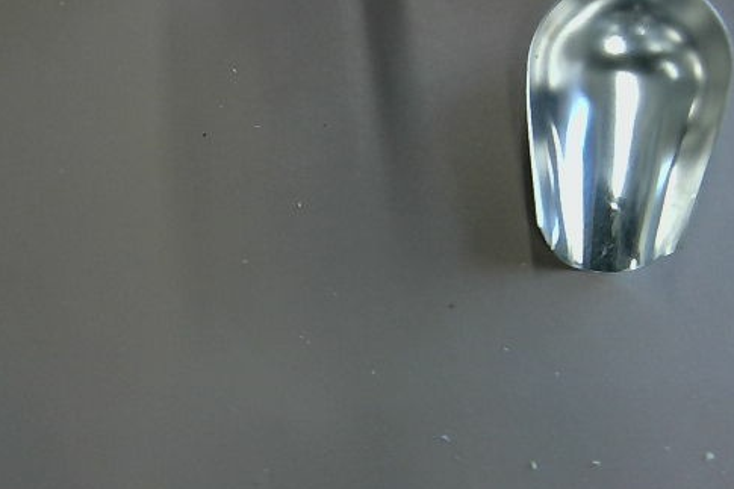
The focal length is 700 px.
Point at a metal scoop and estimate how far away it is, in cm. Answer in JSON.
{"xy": [630, 65], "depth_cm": 36.4}
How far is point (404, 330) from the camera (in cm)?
36.1
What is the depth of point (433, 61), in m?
0.403
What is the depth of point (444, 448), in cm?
34.3
